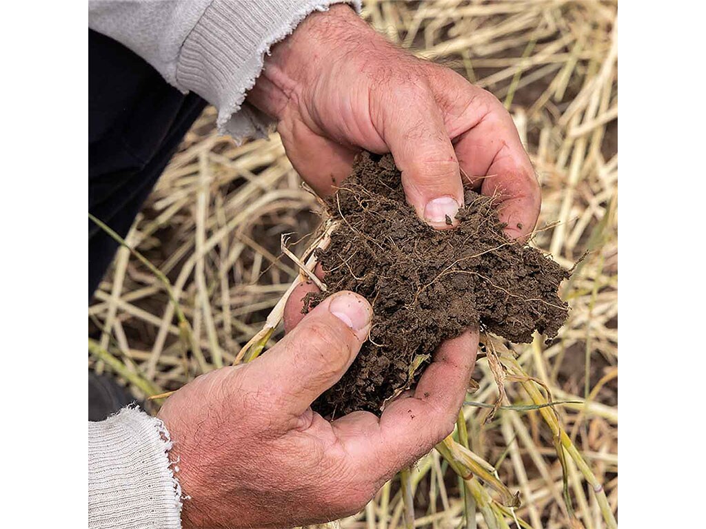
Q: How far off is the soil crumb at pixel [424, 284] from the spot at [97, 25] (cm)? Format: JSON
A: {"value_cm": 28}
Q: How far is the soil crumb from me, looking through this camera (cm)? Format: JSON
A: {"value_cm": 56}
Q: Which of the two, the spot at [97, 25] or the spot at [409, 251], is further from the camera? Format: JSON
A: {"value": "spot at [97, 25]"}
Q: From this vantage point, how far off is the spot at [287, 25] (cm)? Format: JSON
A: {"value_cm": 67}
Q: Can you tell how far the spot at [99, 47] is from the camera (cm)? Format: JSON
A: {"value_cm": 74}
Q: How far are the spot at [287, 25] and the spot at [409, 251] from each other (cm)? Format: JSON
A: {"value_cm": 17}
